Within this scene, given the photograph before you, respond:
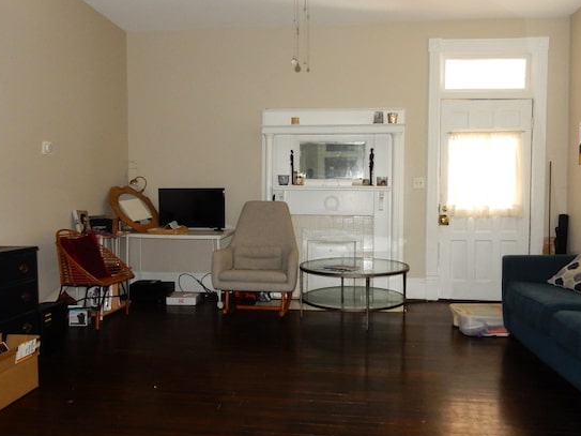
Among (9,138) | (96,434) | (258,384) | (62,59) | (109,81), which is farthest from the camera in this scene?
(109,81)

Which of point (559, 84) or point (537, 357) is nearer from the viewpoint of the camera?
point (537, 357)

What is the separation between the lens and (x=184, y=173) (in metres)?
5.56

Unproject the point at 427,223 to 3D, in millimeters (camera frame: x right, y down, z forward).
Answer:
(1394, 54, 5222)

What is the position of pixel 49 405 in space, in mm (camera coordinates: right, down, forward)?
(-1237, 962, 2670)

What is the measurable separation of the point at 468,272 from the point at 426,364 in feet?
7.04

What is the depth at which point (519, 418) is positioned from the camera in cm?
255

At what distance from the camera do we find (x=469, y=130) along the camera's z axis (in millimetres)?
5126

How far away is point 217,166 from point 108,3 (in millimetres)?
1840

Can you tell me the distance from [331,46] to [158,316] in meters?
3.17

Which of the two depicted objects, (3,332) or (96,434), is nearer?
(96,434)

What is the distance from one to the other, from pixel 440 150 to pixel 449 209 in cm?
60

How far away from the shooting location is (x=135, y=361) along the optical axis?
336 cm

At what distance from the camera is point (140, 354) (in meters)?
3.52

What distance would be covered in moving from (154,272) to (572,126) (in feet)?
14.7

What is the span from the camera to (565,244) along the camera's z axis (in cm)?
484

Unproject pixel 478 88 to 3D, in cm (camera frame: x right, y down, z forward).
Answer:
(188, -129, 512)

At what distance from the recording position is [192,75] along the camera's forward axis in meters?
5.53

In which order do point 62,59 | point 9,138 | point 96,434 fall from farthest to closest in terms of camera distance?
point 62,59 > point 9,138 > point 96,434

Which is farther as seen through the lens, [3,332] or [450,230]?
[450,230]

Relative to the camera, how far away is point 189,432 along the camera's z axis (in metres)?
2.39

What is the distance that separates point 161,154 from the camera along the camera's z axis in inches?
221

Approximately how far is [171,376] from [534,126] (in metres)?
4.11
